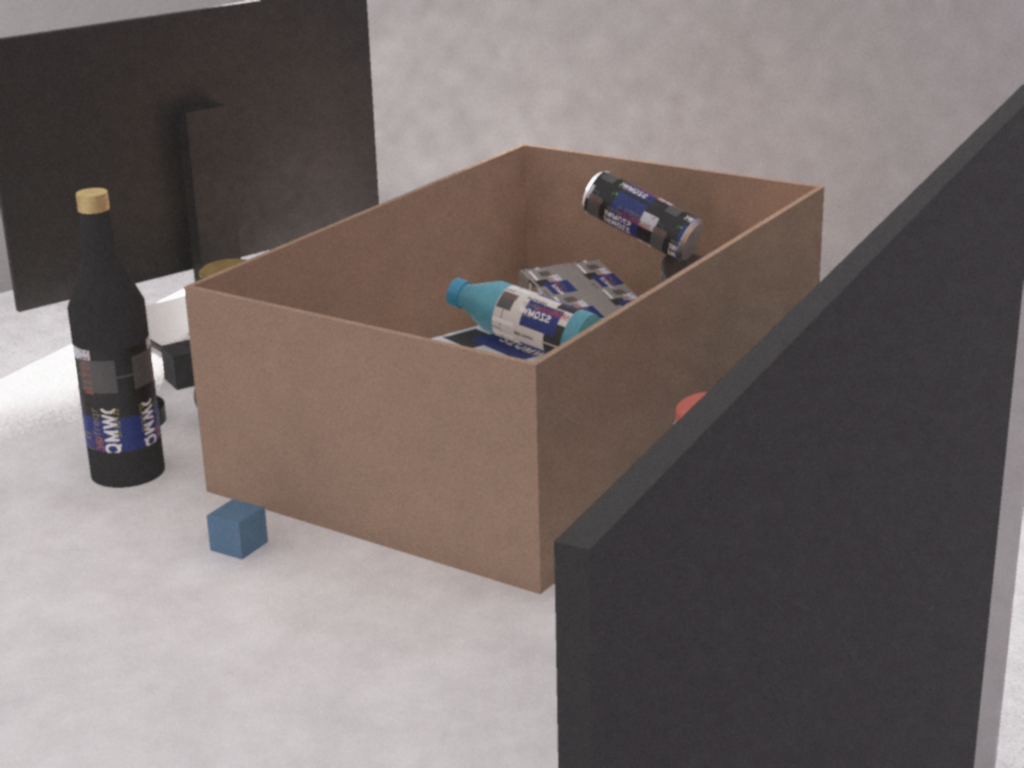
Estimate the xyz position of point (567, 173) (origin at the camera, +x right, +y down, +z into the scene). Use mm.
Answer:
(68, -257, 2002)

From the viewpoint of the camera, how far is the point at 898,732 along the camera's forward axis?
1600 millimetres

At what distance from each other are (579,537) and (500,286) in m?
0.86

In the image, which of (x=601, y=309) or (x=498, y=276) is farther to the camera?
(x=498, y=276)

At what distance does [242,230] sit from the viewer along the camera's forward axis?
209.7 centimetres

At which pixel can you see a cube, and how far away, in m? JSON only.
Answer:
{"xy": [237, 528], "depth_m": 1.512}

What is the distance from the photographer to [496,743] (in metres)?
1.25

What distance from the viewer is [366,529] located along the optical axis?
60.94 inches

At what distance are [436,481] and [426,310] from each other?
472 millimetres

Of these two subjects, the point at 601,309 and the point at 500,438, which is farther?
the point at 601,309

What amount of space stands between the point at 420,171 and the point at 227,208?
18.66 inches

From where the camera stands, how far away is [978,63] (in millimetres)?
2009

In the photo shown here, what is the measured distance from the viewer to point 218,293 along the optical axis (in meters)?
1.55

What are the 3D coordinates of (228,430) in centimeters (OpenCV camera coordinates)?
(-27.8, 4.6, 160.8)

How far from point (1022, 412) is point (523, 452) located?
98.8cm

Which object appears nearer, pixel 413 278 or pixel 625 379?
pixel 625 379

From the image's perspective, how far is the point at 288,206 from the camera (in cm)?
212.9

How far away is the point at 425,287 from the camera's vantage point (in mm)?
1903

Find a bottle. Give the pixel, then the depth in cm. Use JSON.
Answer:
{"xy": [519, 313], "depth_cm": 165.6}
